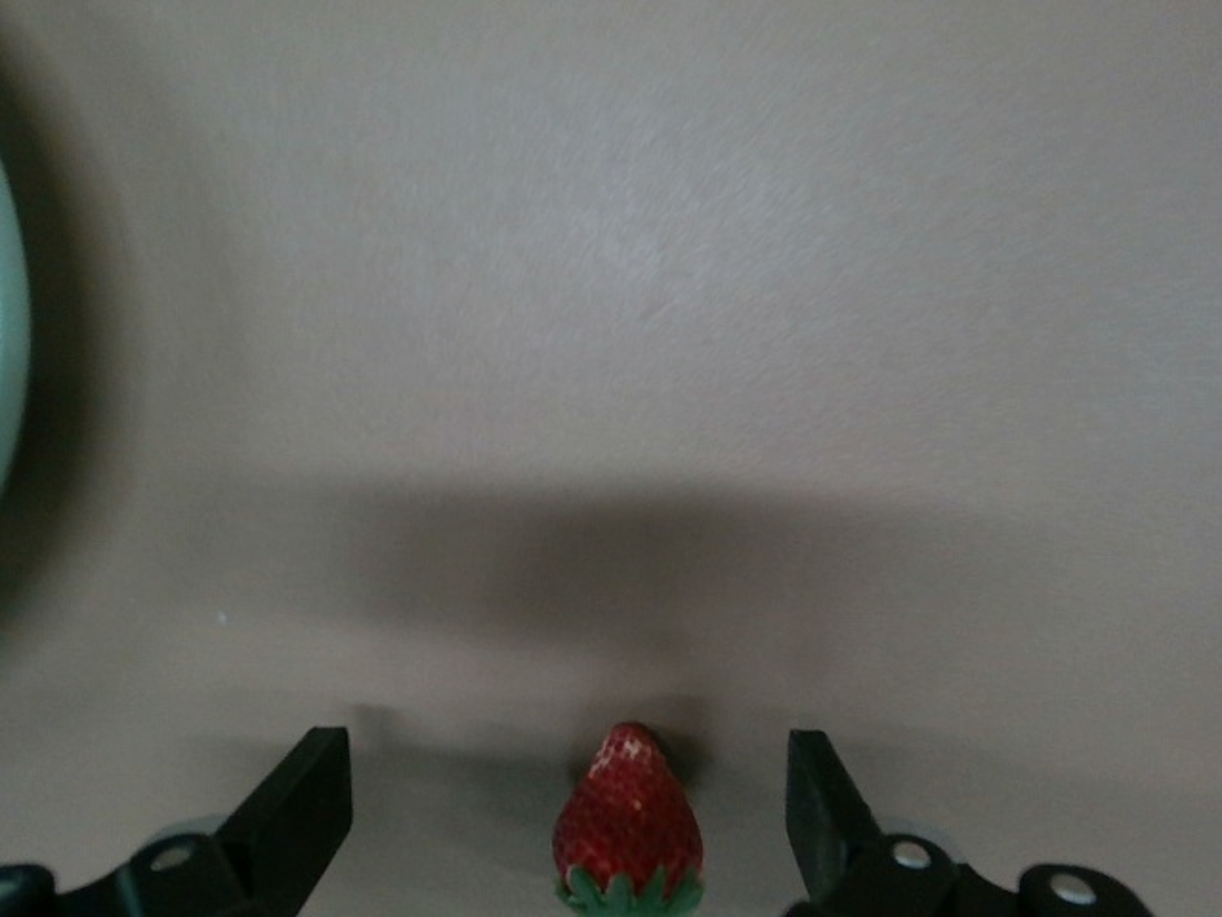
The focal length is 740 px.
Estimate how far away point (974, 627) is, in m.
0.152
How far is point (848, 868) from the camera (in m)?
0.107
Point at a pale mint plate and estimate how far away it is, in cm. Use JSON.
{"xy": [14, 295], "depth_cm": 12.8}
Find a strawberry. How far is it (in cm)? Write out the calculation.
Position in the image: (625, 841)
Edges: (560, 819), (694, 819)
Size in the image = 694 - 560 = 134 px
Actual size ≈ 2.5 cm
Depth = focal length × actual size / size in the image = 740 × 2.5 / 134 = 13.8 cm
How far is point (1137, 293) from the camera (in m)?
0.144
